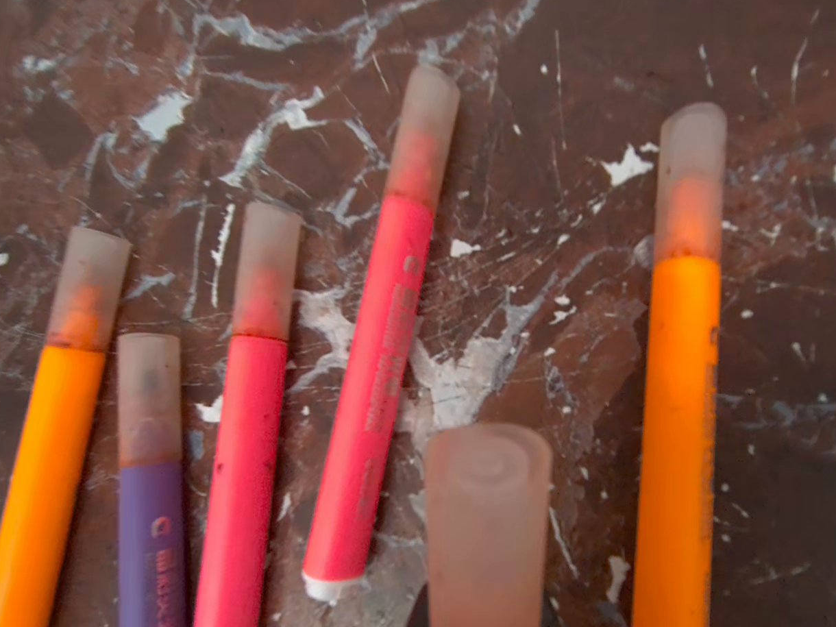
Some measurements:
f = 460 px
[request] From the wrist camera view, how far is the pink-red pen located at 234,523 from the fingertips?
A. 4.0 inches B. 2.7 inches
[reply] B
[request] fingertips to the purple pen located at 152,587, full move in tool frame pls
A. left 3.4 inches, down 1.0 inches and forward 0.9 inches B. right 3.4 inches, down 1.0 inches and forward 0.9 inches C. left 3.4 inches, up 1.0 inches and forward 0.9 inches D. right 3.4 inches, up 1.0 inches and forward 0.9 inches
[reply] A
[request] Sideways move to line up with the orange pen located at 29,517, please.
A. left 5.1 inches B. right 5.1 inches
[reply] A
